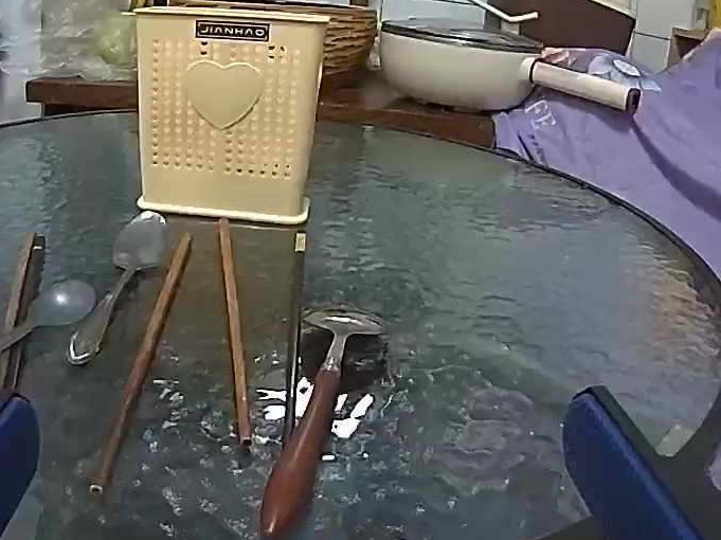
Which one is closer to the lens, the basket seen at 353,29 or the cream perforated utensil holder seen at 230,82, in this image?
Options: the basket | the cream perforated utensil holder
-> the cream perforated utensil holder
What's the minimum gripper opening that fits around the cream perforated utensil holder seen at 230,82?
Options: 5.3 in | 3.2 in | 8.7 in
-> 5.3 in
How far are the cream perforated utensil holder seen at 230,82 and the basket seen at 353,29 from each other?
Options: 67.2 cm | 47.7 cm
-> 67.2 cm
